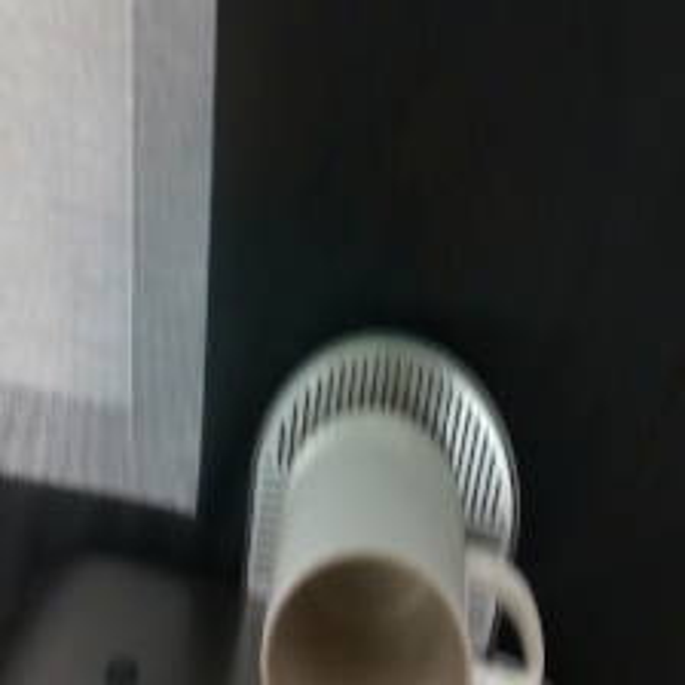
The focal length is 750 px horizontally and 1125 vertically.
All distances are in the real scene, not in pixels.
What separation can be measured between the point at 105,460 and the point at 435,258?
0.692 ft

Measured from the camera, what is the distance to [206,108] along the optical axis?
0.39 m

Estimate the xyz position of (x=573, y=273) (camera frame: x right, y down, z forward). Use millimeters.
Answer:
(116, -24, 397)

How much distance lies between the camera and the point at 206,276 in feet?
1.35

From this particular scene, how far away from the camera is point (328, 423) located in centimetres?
39.8

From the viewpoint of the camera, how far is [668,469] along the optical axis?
1.392 feet

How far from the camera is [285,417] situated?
1.329 ft

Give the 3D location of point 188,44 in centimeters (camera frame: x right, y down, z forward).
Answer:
(-8.3, -10.0, 37.8)

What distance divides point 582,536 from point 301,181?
0.21m

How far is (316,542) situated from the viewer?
0.33 m

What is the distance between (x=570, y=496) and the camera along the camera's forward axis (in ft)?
1.42

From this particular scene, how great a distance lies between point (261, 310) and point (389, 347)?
0.243ft

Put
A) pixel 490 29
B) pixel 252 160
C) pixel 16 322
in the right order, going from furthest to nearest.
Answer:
pixel 16 322, pixel 252 160, pixel 490 29

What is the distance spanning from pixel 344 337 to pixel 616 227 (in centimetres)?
14.7

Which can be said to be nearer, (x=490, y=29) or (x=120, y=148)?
(x=490, y=29)

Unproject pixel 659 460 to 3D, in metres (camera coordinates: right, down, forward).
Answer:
(0.170, 0.044, 0.423)

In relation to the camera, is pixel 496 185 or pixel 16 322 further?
pixel 16 322

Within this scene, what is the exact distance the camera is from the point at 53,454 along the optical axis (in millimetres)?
449

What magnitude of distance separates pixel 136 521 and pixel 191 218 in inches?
5.31

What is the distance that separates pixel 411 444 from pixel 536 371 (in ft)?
0.26

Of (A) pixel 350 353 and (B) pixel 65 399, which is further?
(B) pixel 65 399

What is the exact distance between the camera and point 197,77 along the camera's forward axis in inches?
15.06

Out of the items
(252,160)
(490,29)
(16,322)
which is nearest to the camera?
(490,29)
